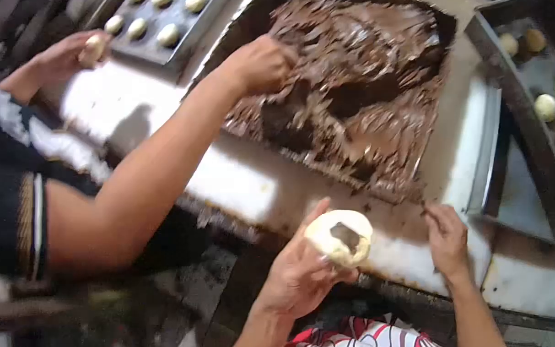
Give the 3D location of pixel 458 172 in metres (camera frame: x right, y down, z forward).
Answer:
(0.328, 0.003, 0.446)

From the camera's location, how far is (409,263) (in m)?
0.43

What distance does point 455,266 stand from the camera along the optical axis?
342mm

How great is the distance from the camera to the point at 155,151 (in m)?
0.29

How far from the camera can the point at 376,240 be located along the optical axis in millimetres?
458

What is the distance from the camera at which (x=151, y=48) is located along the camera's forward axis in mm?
610

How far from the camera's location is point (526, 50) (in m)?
0.35

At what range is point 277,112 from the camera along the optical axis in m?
0.46

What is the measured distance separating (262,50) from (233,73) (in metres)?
0.06

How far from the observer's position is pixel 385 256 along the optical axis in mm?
447

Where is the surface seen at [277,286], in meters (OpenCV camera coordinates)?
(-0.002, 0.127, 0.302)

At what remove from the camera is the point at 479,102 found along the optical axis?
44.8cm

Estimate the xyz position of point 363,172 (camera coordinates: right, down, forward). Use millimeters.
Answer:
(133, 0, 426)
